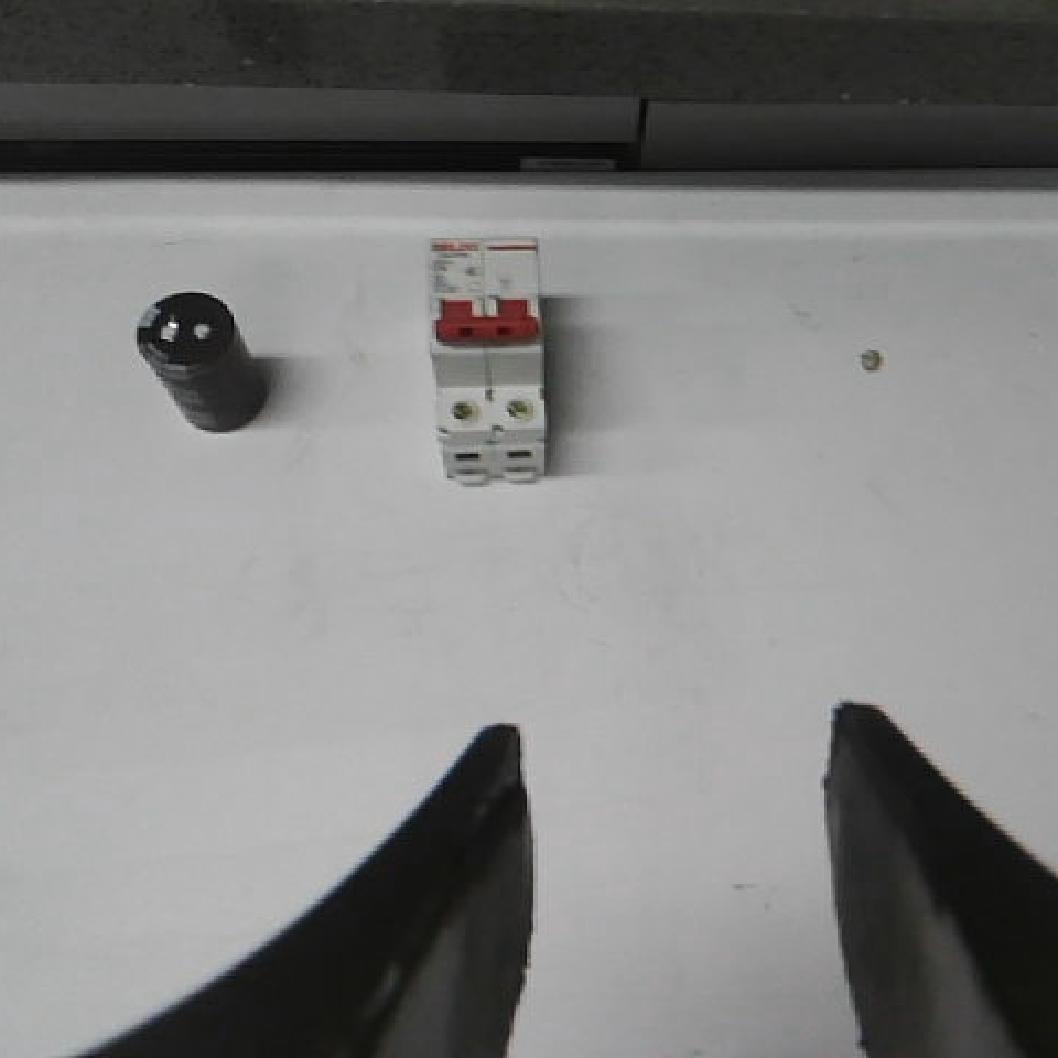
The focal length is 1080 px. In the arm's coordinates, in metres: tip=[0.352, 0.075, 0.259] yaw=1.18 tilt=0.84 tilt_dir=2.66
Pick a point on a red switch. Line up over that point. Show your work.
Red switch: at (483, 360)
Going straight down, the gripper lands at: (621, 973)
Gap right in the image ≈ -0.047 m
Gap up in the image ≈ 0.174 m
Image right, in the arm's axes = (cos(yaw), sin(yaw)) = (cos(1.18), sin(1.18)) = (0.381, 0.925)
Image up, in the arm's axes = (-sin(yaw), cos(yaw)) = (-0.925, 0.381)
Move = gap right × image right + gap up × image up = -0.047 × (0.381, 0.925) + 0.174 × (-0.925, 0.381) = (-0.179, 0.023) m
Goal = tip + move = (0.352, 0.075) + (-0.179, 0.023) = (0.173, 0.098) m
Length of the move = √((-0.179)² + 0.023²) = 0.180 m
Lined up before the move (within 0.02 m)? 0.180 ≥ 0.02, so no
